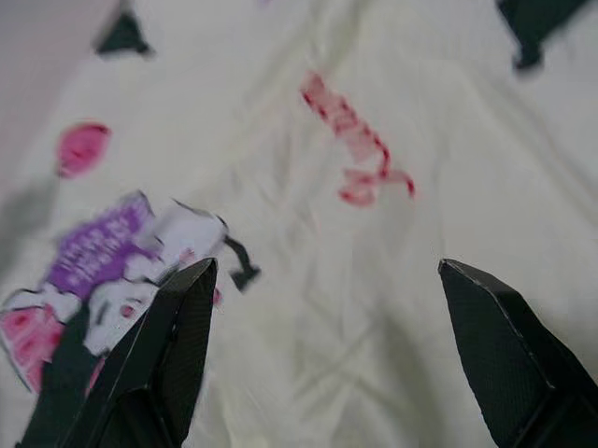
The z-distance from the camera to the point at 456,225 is eight inches.
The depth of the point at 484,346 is three inches.
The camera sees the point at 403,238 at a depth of eight inches.
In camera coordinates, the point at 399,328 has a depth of seven inches.
